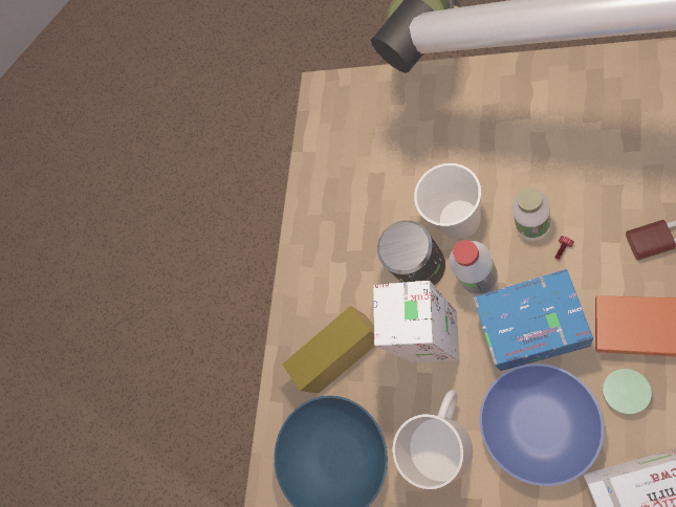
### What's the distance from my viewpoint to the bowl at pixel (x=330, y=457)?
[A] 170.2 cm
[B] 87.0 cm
B

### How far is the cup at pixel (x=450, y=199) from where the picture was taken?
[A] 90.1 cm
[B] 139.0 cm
A

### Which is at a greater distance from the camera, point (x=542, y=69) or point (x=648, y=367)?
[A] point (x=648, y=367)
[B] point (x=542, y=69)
B

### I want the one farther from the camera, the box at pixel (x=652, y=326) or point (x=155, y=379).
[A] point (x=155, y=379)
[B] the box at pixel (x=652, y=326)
A

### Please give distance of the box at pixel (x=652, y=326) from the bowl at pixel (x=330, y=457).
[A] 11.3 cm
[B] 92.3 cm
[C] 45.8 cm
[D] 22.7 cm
C

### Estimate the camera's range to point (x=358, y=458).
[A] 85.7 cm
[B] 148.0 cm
A

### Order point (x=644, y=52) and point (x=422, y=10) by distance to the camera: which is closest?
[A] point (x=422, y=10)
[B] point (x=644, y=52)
A

